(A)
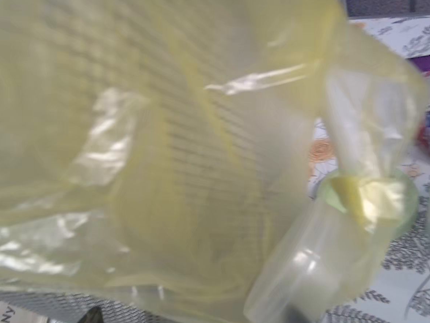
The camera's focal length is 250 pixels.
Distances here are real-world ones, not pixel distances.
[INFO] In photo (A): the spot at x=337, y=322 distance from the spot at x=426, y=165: 6 in
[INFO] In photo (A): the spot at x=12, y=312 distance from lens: 11 in
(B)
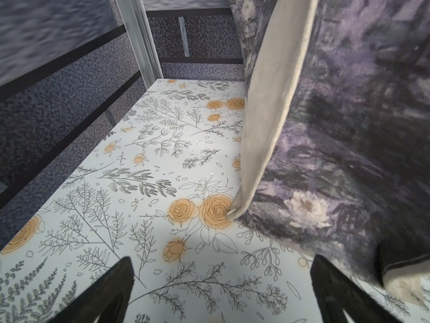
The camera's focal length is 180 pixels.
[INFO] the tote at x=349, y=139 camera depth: 5 in
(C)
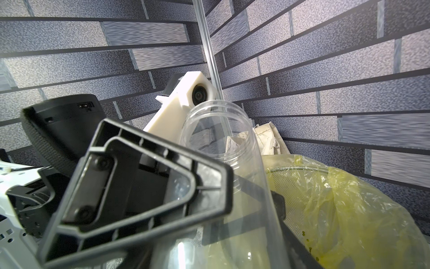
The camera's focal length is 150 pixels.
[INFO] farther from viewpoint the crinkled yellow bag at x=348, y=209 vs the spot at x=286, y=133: the spot at x=286, y=133
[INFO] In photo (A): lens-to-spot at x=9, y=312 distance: 11 in
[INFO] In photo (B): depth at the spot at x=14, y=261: 7 in
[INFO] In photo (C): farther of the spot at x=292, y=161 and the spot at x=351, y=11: the spot at x=351, y=11
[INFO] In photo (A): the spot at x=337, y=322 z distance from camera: 8 in
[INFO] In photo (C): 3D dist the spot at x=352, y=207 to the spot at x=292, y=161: 5 in
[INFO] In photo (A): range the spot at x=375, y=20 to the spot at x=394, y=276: 17 in
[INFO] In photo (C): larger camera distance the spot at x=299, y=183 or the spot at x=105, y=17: the spot at x=105, y=17
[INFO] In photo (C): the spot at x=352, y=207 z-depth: 9 in
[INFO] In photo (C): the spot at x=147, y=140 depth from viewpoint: 3 in
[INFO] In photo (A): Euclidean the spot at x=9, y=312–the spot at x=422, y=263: 17 in
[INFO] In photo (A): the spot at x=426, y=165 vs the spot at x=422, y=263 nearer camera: the spot at x=422, y=263
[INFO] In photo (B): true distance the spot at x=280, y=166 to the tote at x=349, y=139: 2 in
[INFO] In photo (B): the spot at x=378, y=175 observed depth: 5 in
